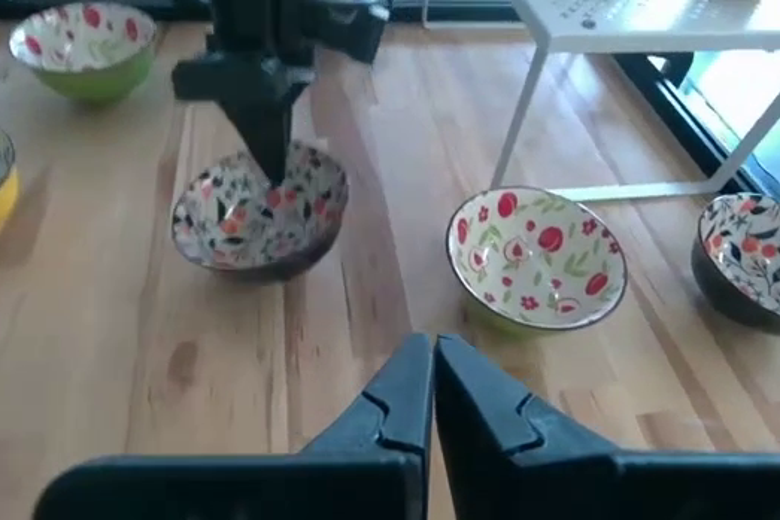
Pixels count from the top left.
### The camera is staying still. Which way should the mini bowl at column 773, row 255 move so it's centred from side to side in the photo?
Left.

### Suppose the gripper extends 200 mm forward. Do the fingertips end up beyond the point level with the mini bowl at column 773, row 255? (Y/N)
N.

